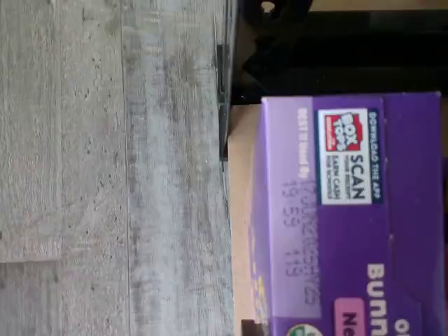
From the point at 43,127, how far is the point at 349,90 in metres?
0.268

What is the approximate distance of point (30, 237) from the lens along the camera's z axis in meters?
0.370

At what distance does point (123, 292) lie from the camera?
0.369 meters

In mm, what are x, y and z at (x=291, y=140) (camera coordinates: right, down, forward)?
(16, -9, 110)

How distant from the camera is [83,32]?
393mm

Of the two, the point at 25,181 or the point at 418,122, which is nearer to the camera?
the point at 418,122

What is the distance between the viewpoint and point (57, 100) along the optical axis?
385mm

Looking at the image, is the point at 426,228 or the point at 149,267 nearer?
the point at 426,228

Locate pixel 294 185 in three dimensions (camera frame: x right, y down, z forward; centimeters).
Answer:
(1.7, 0.2, 10.9)

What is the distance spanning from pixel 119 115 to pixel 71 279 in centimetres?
15.0

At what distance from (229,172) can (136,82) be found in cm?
14.2

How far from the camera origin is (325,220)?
108 mm

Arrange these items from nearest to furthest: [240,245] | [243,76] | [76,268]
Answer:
[243,76], [240,245], [76,268]

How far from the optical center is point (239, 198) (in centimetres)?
30.8

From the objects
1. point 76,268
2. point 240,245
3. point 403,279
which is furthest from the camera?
point 76,268

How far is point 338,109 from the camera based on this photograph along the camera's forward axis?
110 mm

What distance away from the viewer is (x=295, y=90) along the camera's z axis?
267mm

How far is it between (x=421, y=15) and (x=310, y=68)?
7.2 centimetres

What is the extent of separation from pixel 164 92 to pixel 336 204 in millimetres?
308

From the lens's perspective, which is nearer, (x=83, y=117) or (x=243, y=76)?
(x=243, y=76)

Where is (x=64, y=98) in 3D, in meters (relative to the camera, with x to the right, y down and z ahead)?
(-0.150, -0.070, 0.385)

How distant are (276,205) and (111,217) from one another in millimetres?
293

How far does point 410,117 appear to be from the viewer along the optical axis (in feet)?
0.362
